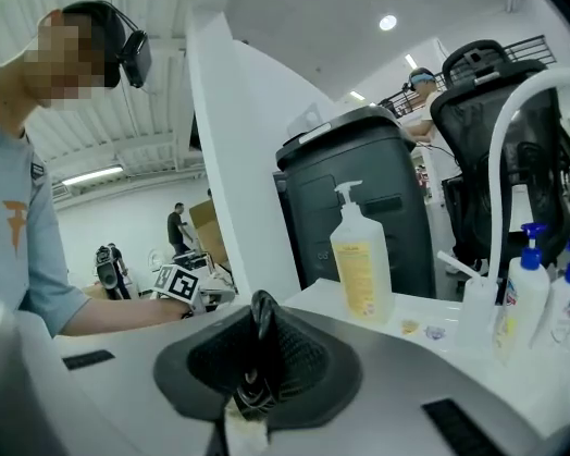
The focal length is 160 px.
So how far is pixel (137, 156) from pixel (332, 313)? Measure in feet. 13.4
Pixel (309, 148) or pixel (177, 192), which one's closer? pixel (309, 148)
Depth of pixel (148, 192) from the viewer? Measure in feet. 9.9
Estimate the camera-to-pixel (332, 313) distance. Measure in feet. 1.3
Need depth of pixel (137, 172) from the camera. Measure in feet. 9.4
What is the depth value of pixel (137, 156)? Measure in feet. 8.0
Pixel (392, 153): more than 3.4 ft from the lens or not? no
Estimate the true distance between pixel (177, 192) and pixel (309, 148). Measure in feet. 13.1
